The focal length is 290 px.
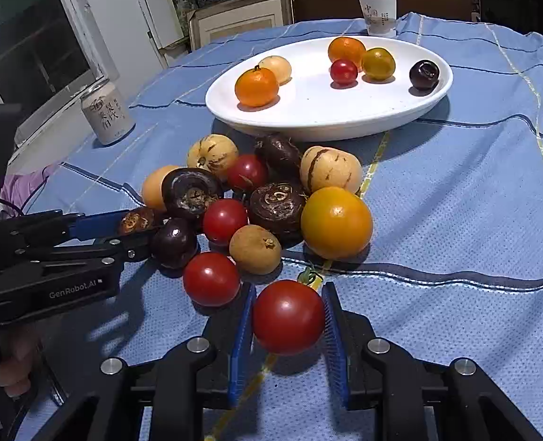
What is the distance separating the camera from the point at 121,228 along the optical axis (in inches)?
7.47

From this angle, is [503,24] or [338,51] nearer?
[338,51]

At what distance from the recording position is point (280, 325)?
100 millimetres

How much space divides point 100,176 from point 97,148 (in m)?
0.104

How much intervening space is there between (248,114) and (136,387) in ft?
0.874

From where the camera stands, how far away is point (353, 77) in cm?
27.0

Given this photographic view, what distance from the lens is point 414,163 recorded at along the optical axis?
0.192m

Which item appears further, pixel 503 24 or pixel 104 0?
pixel 104 0

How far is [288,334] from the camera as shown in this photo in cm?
9.9

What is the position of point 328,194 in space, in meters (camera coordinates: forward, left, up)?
(0.146, -0.029, 0.013)

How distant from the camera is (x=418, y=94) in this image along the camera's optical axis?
0.781 feet

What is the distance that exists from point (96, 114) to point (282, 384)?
0.408 metres

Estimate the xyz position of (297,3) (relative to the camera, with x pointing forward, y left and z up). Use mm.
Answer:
(1101, -107, 1033)

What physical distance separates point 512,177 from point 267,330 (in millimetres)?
196

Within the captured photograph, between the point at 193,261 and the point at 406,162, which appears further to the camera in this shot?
the point at 406,162

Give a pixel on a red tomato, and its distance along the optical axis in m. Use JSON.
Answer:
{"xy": [289, 317], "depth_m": 0.100}

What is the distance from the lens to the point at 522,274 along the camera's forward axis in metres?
0.112

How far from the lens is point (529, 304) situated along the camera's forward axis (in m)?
0.099
